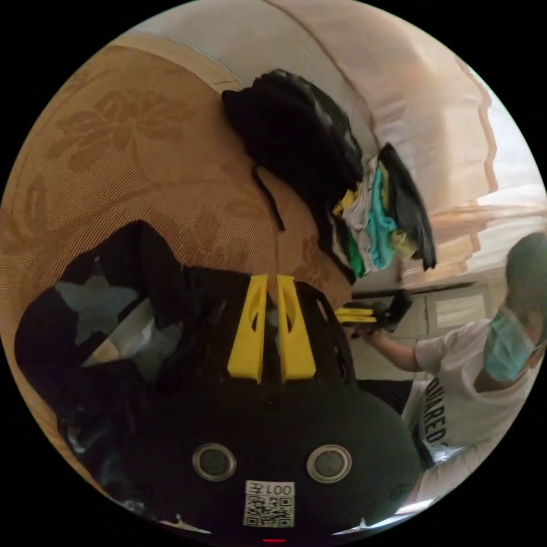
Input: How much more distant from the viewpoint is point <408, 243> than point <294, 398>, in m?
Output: Point <408, 243> is 0.372 m farther back.
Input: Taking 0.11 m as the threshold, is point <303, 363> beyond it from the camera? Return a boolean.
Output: False
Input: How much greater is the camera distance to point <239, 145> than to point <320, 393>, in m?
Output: By about 0.221 m.
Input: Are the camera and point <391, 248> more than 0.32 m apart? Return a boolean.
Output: True
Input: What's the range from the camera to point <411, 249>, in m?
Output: It's roughly 0.437 m from the lens.
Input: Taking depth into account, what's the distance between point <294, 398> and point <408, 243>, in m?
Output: ~0.595 m
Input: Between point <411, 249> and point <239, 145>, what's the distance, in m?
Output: About 0.603 m apart.
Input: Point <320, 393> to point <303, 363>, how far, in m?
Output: I get 0.018 m.
